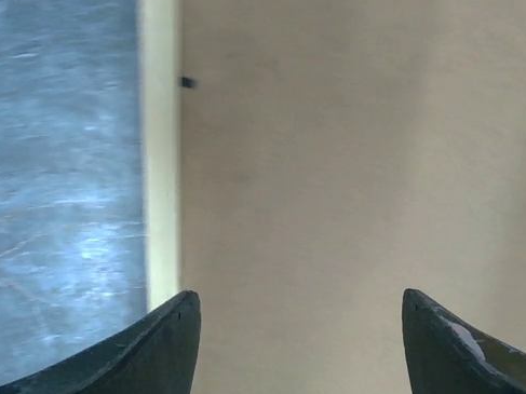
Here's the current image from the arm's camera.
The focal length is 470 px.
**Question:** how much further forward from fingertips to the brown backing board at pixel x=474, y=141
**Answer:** Looks like 0.136 metres.

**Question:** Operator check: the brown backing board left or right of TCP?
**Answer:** That's right.

